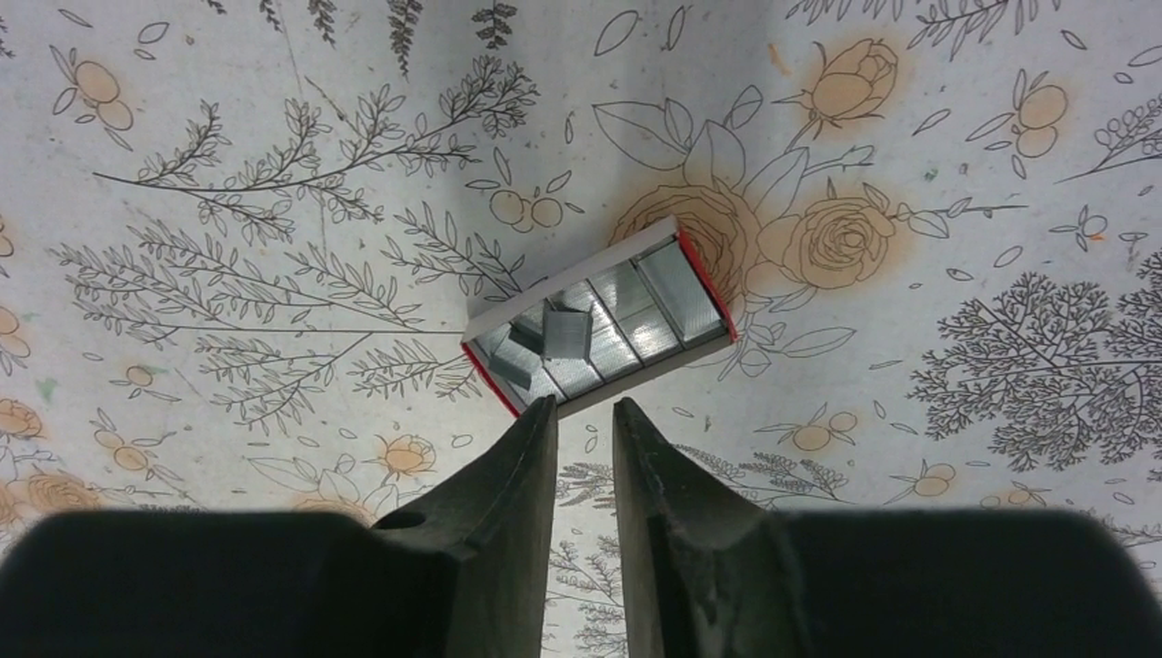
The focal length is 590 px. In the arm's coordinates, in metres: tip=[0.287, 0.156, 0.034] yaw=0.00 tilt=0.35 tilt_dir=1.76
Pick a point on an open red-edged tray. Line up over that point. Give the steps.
Open red-edged tray: pixel (596, 331)
Where the gripper would land: (590, 351)
Offset right in the image ≈ 0.002 m
Offset up in the image ≈ 0.006 m
Image right, in the arm's axes = (cos(yaw), sin(yaw)) = (cos(0.00), sin(0.00)) = (1.000, 0.000)
Image up, in the arm's axes = (-sin(yaw), cos(yaw)) = (0.000, 1.000)
Move = offset right × image right + offset up × image up = 0.002 × (1.000, 0.000) + 0.006 × (0.000, 1.000) = (0.002, 0.006) m
New position = tip + move = (0.287, 0.156) + (0.002, 0.006) = (0.289, 0.162) m
Length of the move = √(0.002² + 0.006²) = 0.006 m
Lined up already (within 0.02 m)? 0.006 < 0.02, so yes
